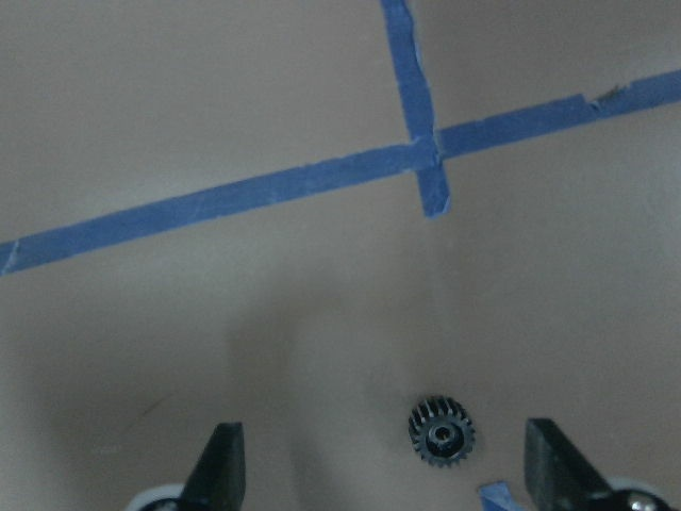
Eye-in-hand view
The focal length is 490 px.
end effector approach distance the small black toothed bearing gear	1.2 centimetres
side offset from the gripper to the small black toothed bearing gear	2.2 centimetres right
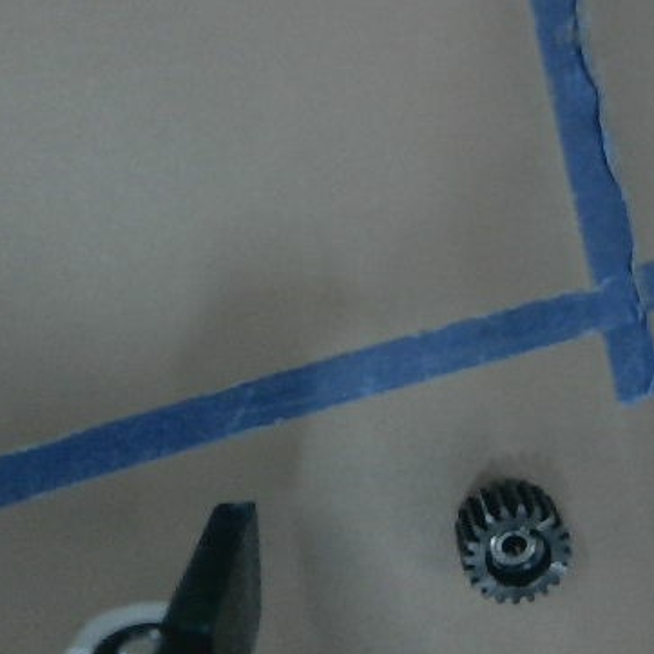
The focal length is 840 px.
end effector approach distance the small black toothed bearing gear	0.7 centimetres
side offset from the gripper to the small black toothed bearing gear	1.1 centimetres right
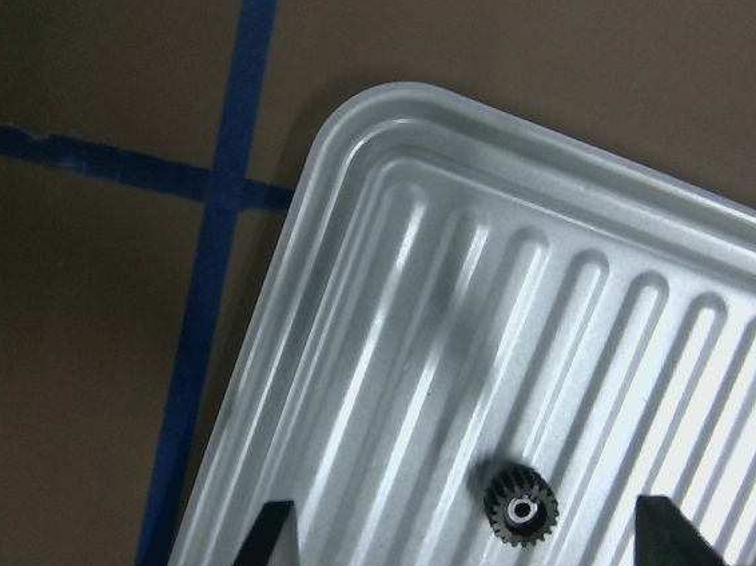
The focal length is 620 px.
end effector approach distance the small black toothed bearing gear	3.2 centimetres
side offset from the gripper to the small black toothed bearing gear	2.1 centimetres right
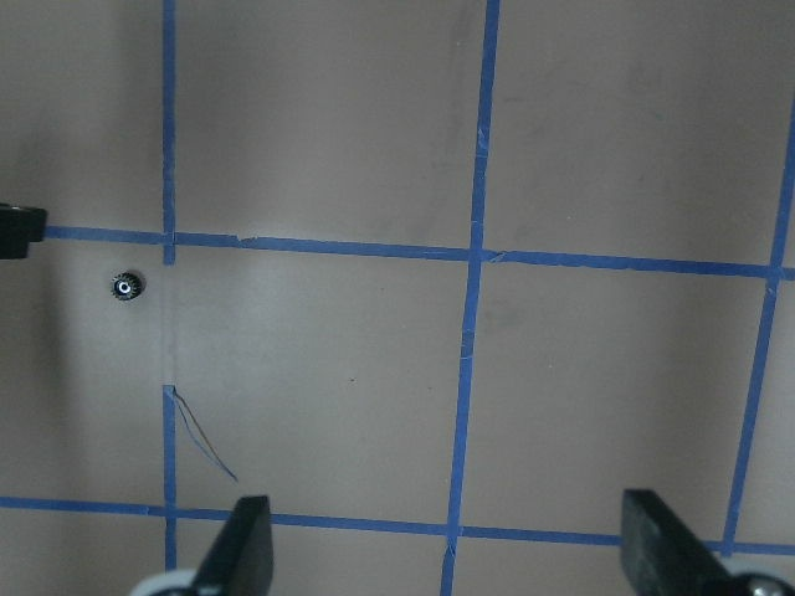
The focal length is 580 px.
end effector approach distance the small black toothed bearing gear	30.8 centimetres
side offset from the gripper to the small black toothed bearing gear	23.1 centimetres left
